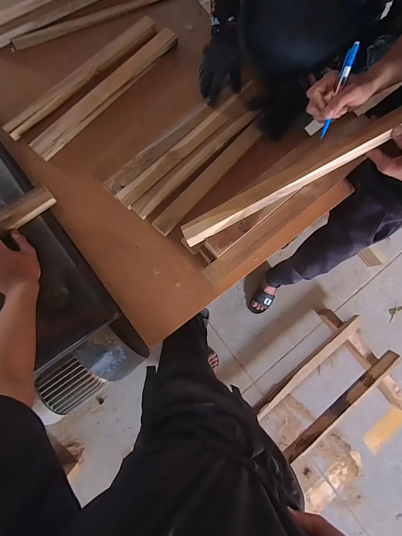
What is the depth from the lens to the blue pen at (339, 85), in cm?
45.3
